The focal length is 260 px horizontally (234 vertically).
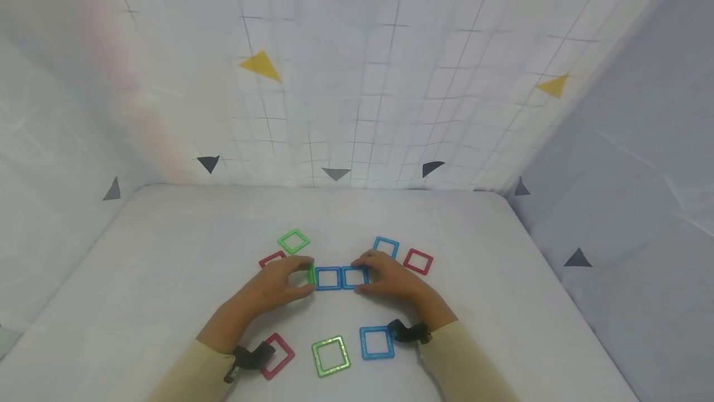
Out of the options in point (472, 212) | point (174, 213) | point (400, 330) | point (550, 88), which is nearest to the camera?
point (400, 330)

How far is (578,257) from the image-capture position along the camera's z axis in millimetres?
558

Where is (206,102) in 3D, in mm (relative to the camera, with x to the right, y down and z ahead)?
(-285, -220, 525)

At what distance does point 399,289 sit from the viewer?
46.1 centimetres

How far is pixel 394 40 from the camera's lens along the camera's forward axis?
454mm

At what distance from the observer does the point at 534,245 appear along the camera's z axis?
642 mm

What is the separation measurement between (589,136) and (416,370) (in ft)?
2.056

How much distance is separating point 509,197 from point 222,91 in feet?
2.620

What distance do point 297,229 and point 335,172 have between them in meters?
0.200

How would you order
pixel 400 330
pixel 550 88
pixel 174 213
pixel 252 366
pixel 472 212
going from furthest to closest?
pixel 472 212 > pixel 174 213 > pixel 550 88 > pixel 400 330 > pixel 252 366

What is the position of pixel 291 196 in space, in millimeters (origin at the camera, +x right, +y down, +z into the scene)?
(-161, -18, 731)

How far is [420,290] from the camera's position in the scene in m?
0.455

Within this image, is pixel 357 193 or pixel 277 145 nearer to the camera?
pixel 277 145

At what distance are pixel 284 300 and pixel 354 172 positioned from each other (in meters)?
0.402

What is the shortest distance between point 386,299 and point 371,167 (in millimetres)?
366

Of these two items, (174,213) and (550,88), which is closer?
(550,88)

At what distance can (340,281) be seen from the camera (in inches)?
21.33

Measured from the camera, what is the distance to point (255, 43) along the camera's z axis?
0.447 m

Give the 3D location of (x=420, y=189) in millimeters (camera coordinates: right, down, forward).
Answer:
(208, -43, 779)

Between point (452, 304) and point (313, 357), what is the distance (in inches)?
11.38

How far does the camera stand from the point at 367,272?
558 mm

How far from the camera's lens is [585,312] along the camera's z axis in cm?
53.1
